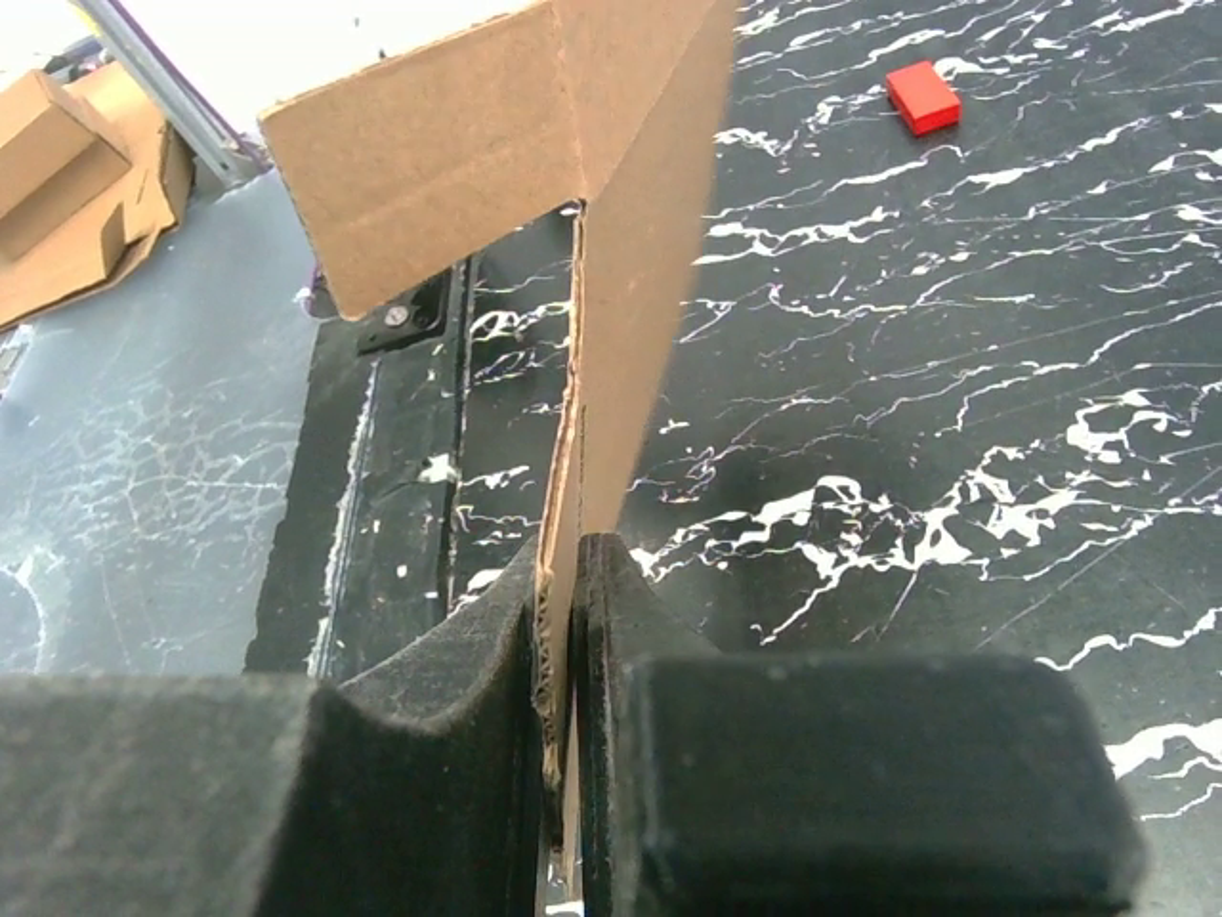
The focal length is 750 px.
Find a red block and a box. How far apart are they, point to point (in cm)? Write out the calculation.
Red block: pixel (927, 104), depth ≈ 47.8 cm
Box: pixel (62, 153), depth ≈ 79.0 cm
Gap across the image ≈ 79.4 cm
Depth gap = 79.0 − 47.8 = 31.2 cm
Total distance = √(gap across the image² + depth gap²) = √(79.4² + 31.2²) = 85.3 cm
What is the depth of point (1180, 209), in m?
0.384
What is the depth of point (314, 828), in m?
0.035
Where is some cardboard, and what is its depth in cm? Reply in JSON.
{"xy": [107, 237], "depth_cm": 75.6}
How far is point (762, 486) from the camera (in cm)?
37.2
